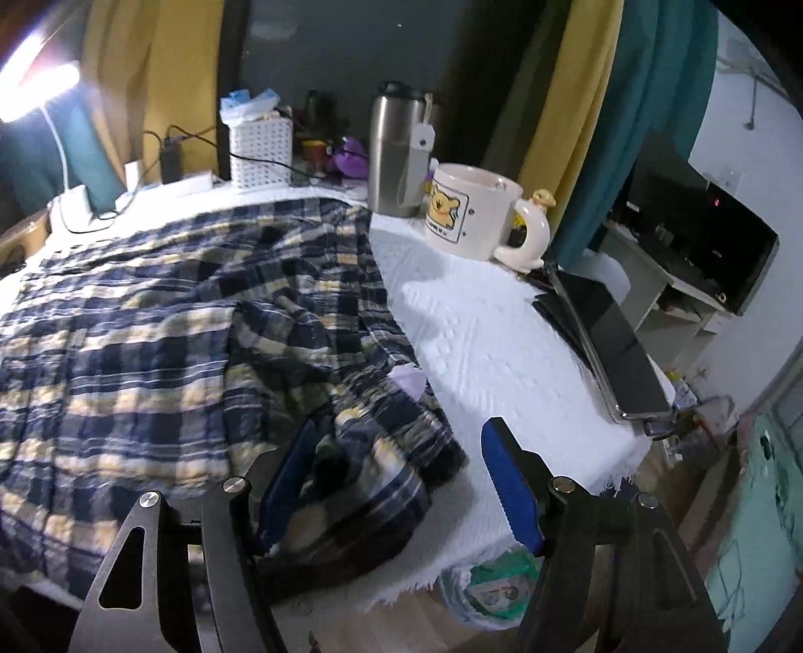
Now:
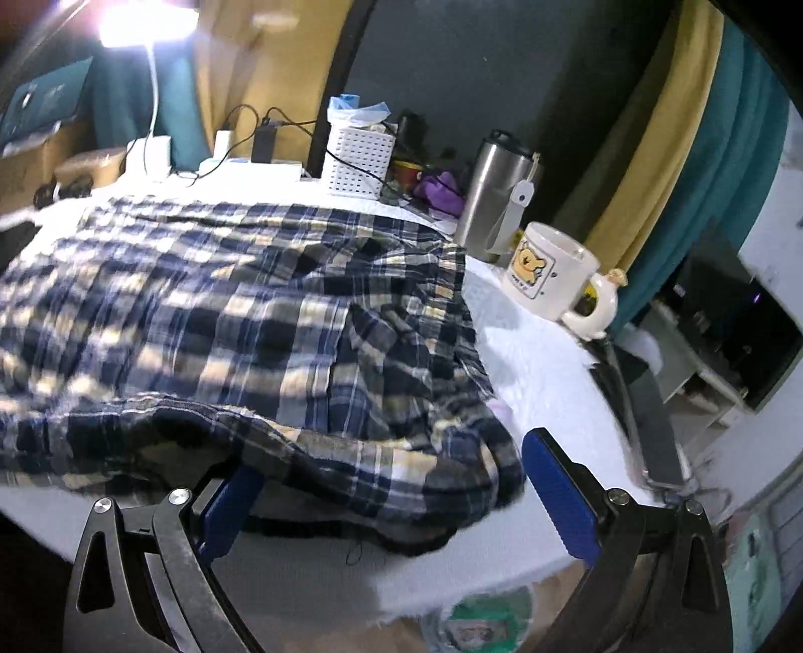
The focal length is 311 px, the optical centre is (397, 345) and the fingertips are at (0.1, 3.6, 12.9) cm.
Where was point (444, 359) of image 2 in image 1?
[348, 332]
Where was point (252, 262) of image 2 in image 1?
[156, 285]
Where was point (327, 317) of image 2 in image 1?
[213, 321]
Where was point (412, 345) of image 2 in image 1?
[307, 326]
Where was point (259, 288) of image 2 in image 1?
[157, 309]
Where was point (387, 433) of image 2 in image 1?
[293, 428]
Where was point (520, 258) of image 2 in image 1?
[433, 204]
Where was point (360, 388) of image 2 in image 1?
[253, 387]
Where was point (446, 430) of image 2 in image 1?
[344, 426]
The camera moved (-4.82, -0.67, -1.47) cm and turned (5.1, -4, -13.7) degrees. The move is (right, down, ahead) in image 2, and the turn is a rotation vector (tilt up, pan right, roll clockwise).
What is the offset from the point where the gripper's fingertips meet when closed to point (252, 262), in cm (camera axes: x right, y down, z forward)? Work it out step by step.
Same point in image 1: (156, 285)
Lens distortion: too large to triangulate
Estimated depth ~ 22.1 cm
Right of the camera ~ -11.4 cm
Down from the camera ~ -6.5 cm
Offset = (right, down, depth) - fingertips = (-11.4, -6.5, 22.1) - (0.1, 3.6, 12.9) = (-11.5, -10.1, 9.2) cm
Between the fingers? no
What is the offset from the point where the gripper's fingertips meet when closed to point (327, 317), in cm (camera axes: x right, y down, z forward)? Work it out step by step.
Same point in image 1: (213, 321)
Lens distortion: too large to triangulate
Estimated depth ~ 17.7 cm
Right of the camera = (x - centre x) * depth / focal length = (327 - 397) * 17.7 / 311 = -4.0 cm
Down from the camera = (y - centre y) * depth / focal length = (317 - 345) * 17.7 / 311 = -1.6 cm
Offset = (right, down, depth) - fingertips = (-4.0, -1.6, 17.7) - (0.1, 3.6, 12.9) = (-4.1, -5.2, 4.8) cm
Between the fingers? no
